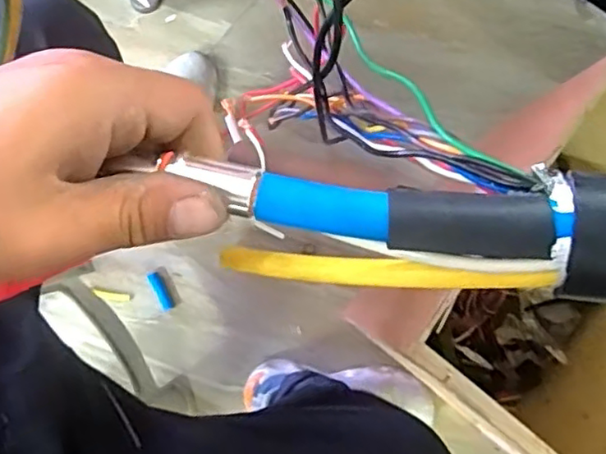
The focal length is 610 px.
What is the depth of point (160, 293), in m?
0.948
